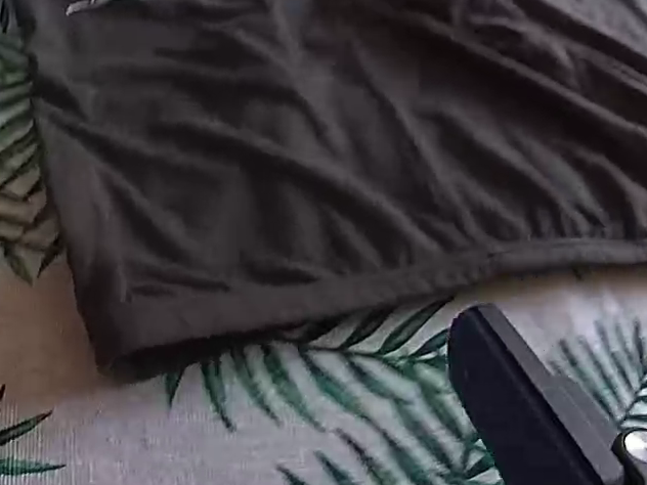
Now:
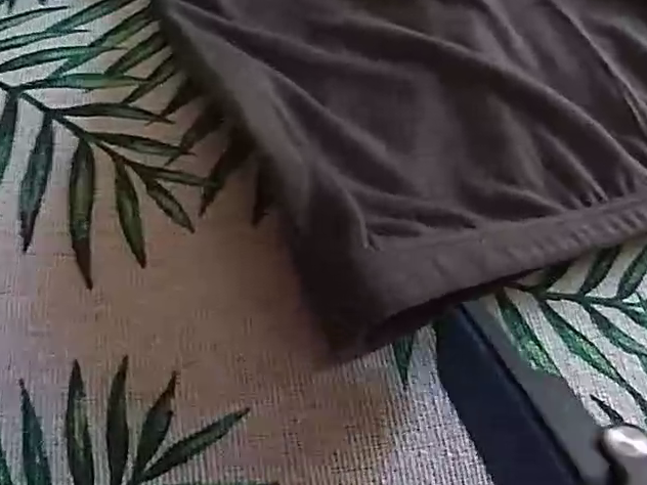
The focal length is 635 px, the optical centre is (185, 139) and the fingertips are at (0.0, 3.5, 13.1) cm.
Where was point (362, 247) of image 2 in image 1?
[119, 303]
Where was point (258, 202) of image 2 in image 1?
[69, 268]
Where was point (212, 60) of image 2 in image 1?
[53, 160]
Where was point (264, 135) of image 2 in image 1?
[72, 221]
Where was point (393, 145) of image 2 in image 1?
[191, 225]
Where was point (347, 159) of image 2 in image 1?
[147, 237]
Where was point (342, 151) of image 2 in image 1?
[145, 232]
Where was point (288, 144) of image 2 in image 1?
[89, 228]
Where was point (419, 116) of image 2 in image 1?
[220, 200]
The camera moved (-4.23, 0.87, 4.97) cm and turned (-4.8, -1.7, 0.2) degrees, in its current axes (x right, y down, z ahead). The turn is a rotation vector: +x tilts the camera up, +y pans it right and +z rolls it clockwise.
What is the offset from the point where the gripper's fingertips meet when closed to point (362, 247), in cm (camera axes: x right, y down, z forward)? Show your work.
Match in image 1: (119, 303)
Lens distortion: small
Corrected for the turn = (119, 303) rotated by (4.8, 1.7, -0.2) degrees = (139, 247)
Disparity in x = 139 - 362 = -223 px
Pixels from centre = 139 - 185 = -46 px
Depth = (focal length * move right - pixels from centre * move ahead) / disparity = (635 * (-4.23) - (-46) * 4.97) / (-223) = (-2686.05 - (-228.62)) / (-223) = -2457.43 / (-223) = 11.0 cm
Right of the camera = (x - centre x) * depth / focal length = (362 - 185) * 11.0 / 635 = 3.1 cm
Down from the camera = (y - centre y) * depth / focal length = (247 - 139) * 11.0 / 635 = 1.9 cm
Offset = (right, down, depth) - fingertips = (3.1, 1.9, 11.0) - (0.0, 3.5, 13.1) = (3.1, -1.6, -2.1) cm
Between the fingers? no
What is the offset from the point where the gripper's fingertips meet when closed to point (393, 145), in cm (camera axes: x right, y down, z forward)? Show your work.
Match in image 1: (191, 225)
Lens distortion: small
Corrected for the turn = (191, 225) rotated by (4.8, 1.7, -0.2) degrees = (210, 171)
Disparity in x = 210 - 393 = -183 px
Pixels from centre = 210 - 185 = 25 px
Depth = (focal length * move right - pixels from centre * move ahead) / disparity = (635 * (-4.23) - 25 * 4.97) / (-183) = (-2686.05 - 124.25) / (-183) = -2810.3 / (-183) = 15.4 cm
Right of the camera ~ 5.3 cm
Down from the camera ~ 0.2 cm
Offset = (right, down, depth) - fingertips = (5.3, 0.2, 15.4) - (0.0, 3.5, 13.1) = (5.3, -3.3, 2.3) cm
Between the fingers? no
